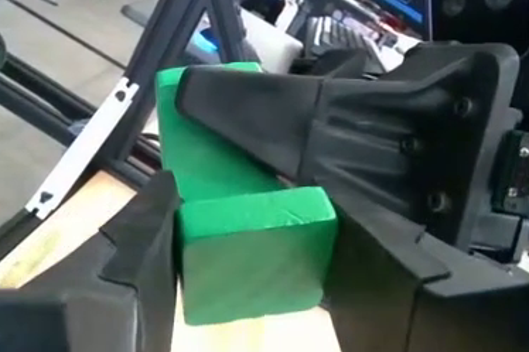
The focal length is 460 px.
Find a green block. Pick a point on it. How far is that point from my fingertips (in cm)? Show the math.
Where the fingertips would meet: at (249, 194), depth: about 10.9 cm
Green block: at (258, 238), depth: about 8.5 cm
Forward = object depth - fingertip depth = 8.5 - 10.9 = -2.4 cm
Right of the fingertips: about -0.1 cm
Down from the fingertips: about 0.4 cm
Total distance = sqrt(forward^2 + right^2 + down^2) = sqrt((-2.4)^2 + (-0.1)^2 + 0.4^2) = 2.4 cm
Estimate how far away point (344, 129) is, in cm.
11.9
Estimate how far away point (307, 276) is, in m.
0.092
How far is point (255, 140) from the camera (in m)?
0.116
